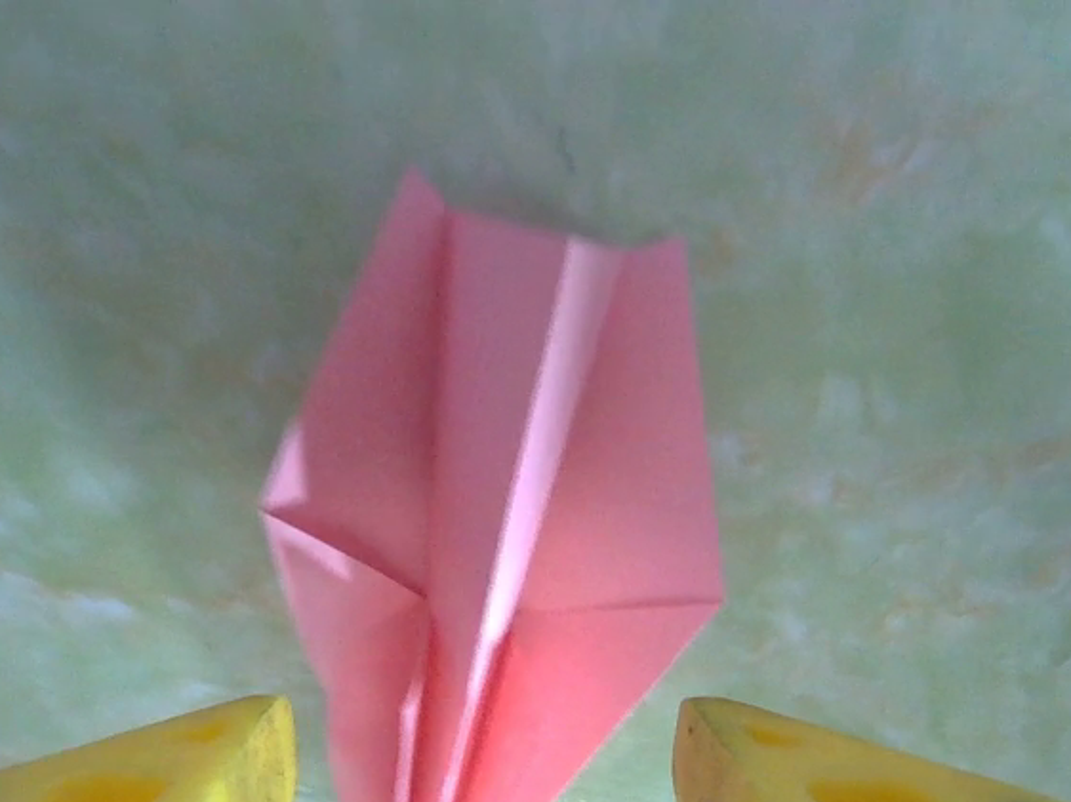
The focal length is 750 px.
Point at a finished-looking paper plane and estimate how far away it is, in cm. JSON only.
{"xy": [557, 467], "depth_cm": 20.5}
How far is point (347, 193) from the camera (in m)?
0.202
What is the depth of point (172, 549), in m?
0.194
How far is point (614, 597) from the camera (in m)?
0.207
